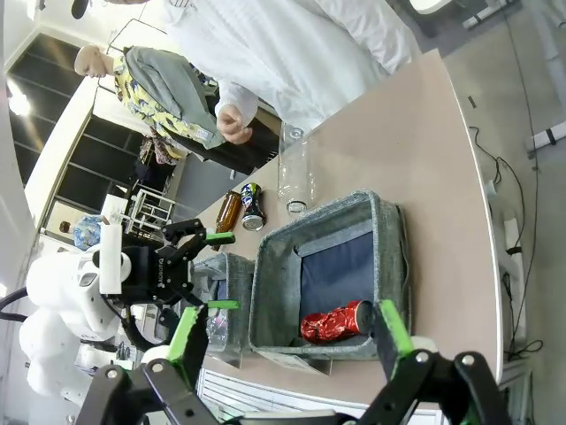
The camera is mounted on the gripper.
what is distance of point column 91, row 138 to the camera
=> 509.2 cm
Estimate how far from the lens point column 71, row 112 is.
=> 471.7 cm
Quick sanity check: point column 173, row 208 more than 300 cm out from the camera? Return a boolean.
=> True
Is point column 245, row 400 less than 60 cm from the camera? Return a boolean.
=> False
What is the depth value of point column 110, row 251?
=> 31.0 cm
